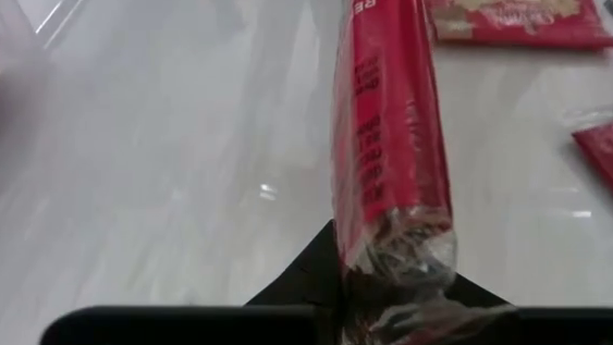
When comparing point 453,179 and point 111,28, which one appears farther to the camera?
point 111,28

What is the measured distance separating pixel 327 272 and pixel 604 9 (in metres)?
0.39

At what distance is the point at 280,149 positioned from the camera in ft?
0.75

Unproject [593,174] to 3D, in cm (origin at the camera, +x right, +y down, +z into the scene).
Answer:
(19.1, 0.1, 22.4)

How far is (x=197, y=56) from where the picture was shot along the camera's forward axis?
27.4 cm

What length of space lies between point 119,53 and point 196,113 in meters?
0.09

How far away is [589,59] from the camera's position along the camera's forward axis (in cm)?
28.5

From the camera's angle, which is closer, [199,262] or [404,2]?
[404,2]

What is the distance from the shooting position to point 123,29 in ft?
0.95

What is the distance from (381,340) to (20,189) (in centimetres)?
22.8

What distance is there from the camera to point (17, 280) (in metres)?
0.18

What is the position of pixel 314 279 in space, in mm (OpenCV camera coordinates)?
(2, 20, 67)

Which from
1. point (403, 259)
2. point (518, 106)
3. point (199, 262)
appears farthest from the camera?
point (518, 106)

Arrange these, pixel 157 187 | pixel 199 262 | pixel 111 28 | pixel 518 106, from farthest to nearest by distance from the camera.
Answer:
1. pixel 111 28
2. pixel 518 106
3. pixel 157 187
4. pixel 199 262

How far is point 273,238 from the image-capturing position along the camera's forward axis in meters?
0.20

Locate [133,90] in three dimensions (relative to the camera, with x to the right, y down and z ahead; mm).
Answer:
(-121, -57, 252)

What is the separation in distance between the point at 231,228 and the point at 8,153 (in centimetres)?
14.6

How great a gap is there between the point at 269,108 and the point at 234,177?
0.06 meters

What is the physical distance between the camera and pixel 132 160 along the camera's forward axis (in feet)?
0.72

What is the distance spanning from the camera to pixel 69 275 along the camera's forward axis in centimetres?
18.1

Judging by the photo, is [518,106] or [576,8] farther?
[576,8]

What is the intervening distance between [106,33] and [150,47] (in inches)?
1.63

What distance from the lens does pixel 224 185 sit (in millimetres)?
213
